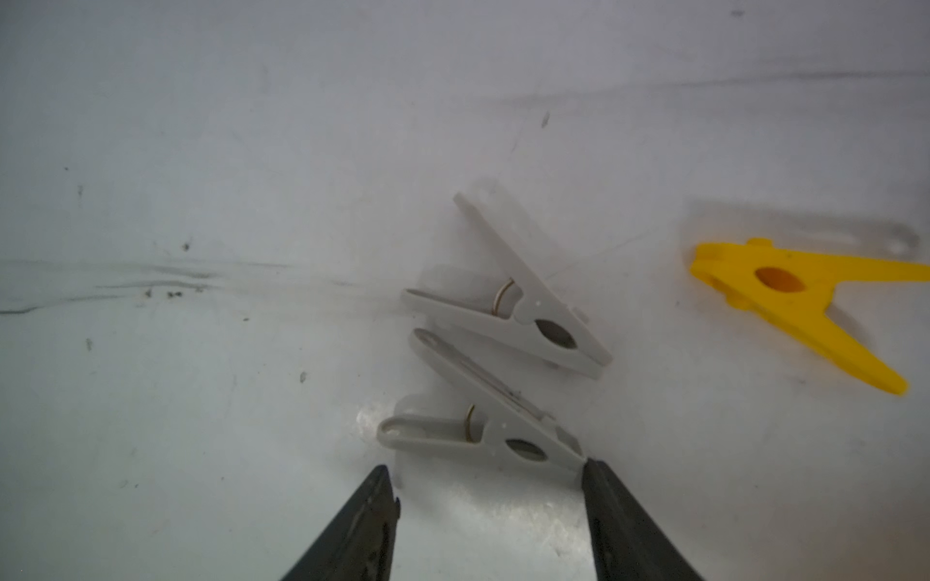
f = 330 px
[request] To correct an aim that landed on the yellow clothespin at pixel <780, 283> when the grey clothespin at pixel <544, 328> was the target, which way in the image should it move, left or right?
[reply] left
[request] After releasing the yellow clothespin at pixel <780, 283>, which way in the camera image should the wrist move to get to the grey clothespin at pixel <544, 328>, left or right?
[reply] left
